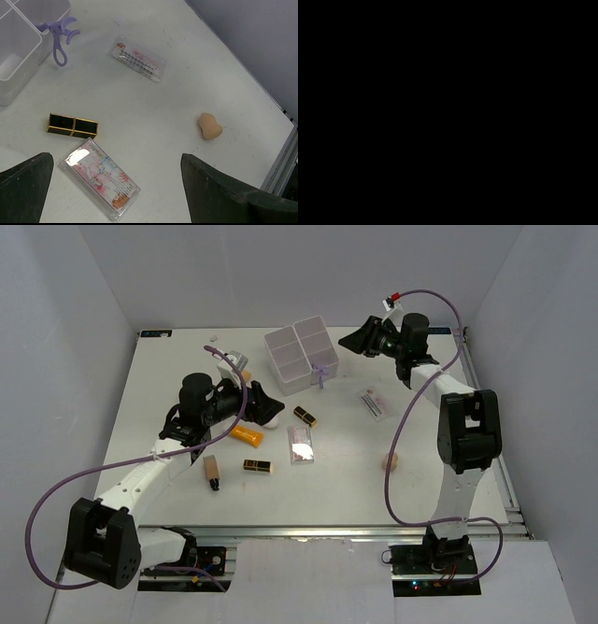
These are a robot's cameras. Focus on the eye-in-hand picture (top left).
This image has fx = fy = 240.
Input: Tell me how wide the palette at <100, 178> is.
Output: I'd say 5.9 cm.
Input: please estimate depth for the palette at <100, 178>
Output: I'd estimate 34.7 cm.
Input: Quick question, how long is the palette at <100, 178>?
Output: About 12.2 cm, I think.
